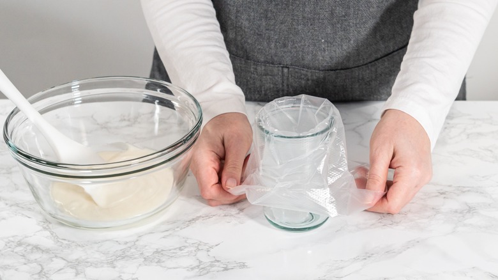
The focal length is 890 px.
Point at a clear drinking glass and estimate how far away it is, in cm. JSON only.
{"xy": [293, 159], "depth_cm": 95.3}
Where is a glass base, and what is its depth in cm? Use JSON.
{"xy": [294, 219], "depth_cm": 99.8}
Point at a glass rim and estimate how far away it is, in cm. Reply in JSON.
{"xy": [287, 137], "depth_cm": 93.3}
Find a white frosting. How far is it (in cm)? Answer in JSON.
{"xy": [116, 192], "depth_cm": 97.4}
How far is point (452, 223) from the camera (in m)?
0.992
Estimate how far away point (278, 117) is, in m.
0.977
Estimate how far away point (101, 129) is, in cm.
118.3
